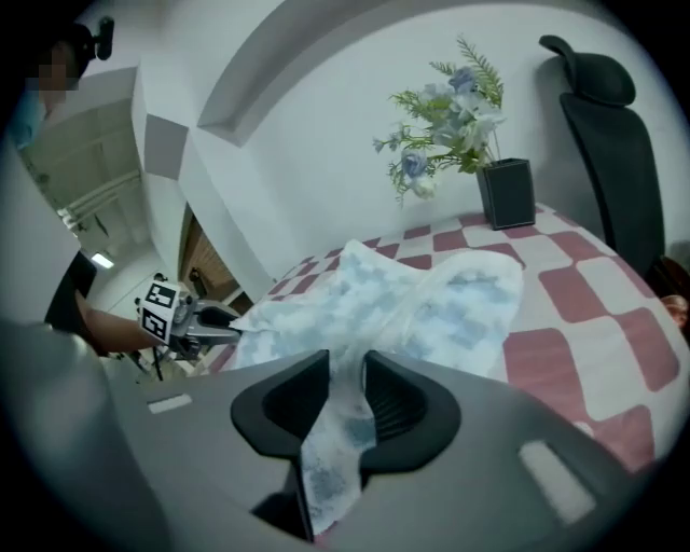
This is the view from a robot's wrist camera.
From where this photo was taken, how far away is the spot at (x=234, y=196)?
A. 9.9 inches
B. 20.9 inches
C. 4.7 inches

B. 20.9 inches

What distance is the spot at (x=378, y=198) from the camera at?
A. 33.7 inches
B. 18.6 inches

B. 18.6 inches

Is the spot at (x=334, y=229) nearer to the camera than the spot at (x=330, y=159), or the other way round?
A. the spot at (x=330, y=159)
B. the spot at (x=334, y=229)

A. the spot at (x=330, y=159)

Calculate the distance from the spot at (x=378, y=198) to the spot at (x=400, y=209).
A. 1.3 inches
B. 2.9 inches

B. 2.9 inches

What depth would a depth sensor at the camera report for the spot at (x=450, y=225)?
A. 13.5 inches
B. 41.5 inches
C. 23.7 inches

A. 13.5 inches

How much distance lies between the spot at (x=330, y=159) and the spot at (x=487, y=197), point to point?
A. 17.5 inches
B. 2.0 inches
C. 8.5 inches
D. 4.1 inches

A. 17.5 inches

